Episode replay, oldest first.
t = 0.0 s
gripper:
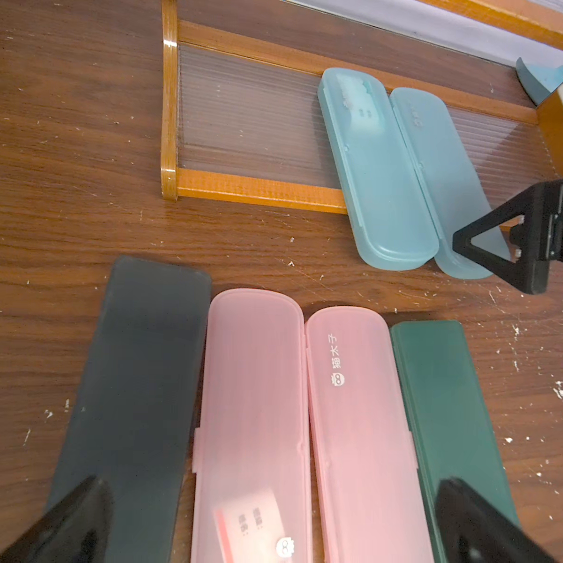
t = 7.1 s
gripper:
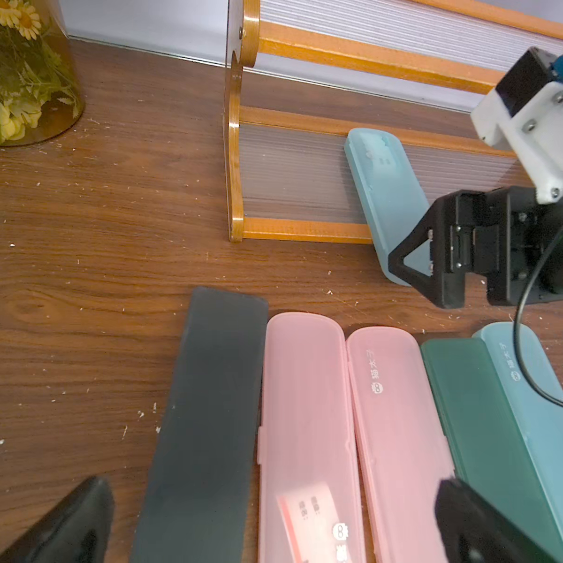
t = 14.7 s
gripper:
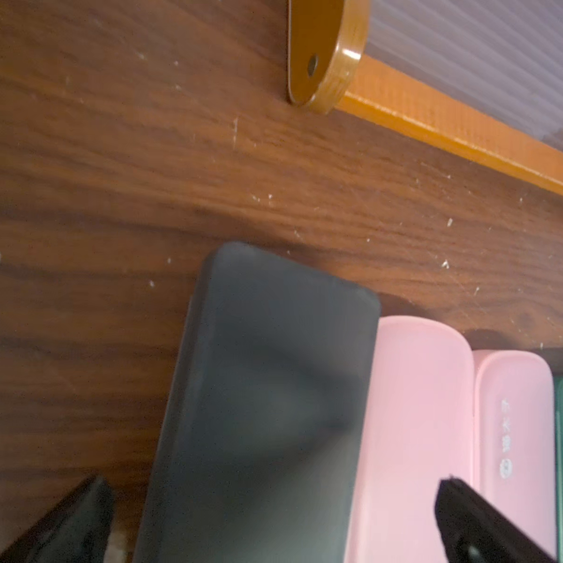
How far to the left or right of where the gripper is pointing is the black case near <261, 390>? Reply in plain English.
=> Maybe 7mm left.
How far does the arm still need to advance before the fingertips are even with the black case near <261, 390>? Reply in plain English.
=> 18mm more.
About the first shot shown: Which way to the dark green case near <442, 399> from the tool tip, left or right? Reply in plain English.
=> I'd say right.
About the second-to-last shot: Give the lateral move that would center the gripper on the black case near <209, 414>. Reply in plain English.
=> Probably 54mm left.
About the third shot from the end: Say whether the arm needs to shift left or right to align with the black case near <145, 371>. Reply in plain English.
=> That's left.
